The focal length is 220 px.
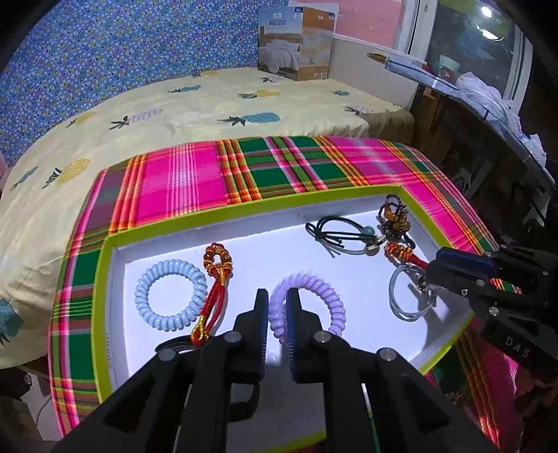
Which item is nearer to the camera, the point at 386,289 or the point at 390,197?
the point at 386,289

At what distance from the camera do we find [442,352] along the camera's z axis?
9.5cm

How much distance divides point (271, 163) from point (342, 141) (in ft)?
0.477

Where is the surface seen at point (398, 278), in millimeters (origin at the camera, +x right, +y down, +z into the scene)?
(106, 34, 161)

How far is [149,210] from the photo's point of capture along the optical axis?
182mm

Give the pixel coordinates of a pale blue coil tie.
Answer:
[171, 294]

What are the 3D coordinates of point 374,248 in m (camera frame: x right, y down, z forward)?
(0.088, 0.009, 0.178)

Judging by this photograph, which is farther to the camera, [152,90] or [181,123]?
[152,90]

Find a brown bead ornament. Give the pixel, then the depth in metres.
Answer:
[392, 216], 0.178 metres

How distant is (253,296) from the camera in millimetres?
142

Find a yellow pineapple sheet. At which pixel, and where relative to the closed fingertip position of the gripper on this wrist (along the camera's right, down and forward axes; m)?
(195,105), offset (-0.276, -0.499, 0.467)

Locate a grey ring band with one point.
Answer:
(412, 296)

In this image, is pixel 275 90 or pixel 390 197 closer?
pixel 390 197

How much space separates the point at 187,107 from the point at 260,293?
0.725m

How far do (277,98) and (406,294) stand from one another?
0.788m

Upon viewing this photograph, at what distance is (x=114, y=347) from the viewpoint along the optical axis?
0.310 ft

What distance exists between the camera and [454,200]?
0.851 ft

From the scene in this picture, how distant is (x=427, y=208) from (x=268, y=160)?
220mm

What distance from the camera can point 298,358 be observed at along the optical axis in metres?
0.069

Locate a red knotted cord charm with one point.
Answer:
(406, 253)

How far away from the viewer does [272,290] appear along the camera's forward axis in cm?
14.3

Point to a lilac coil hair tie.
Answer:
(326, 296)

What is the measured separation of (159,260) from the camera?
149 mm
